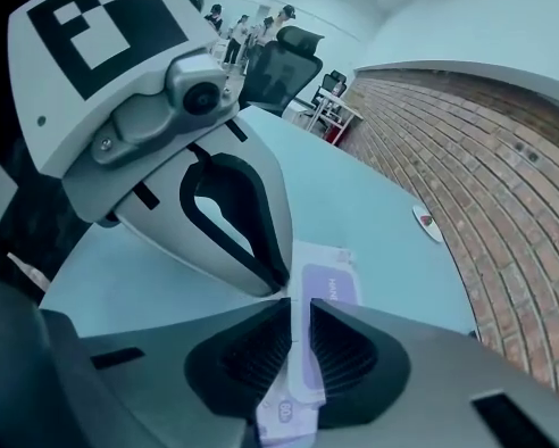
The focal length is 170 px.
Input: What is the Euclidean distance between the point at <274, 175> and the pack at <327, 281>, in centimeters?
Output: Roughly 9.4 cm
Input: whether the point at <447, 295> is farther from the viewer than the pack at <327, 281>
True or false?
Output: True
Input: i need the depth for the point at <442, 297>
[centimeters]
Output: Roughly 27.1 cm
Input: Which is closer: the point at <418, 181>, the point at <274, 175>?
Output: The point at <274, 175>
